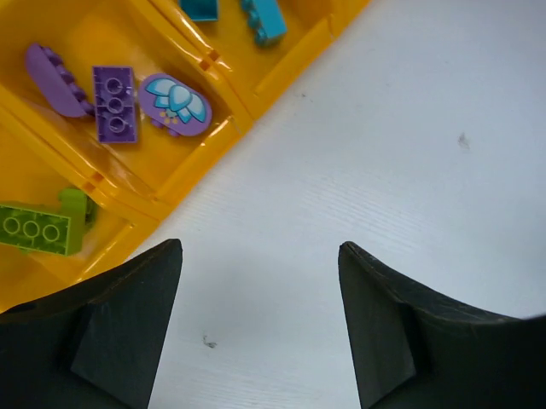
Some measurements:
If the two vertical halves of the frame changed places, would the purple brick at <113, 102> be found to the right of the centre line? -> yes
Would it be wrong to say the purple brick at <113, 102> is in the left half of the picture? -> no
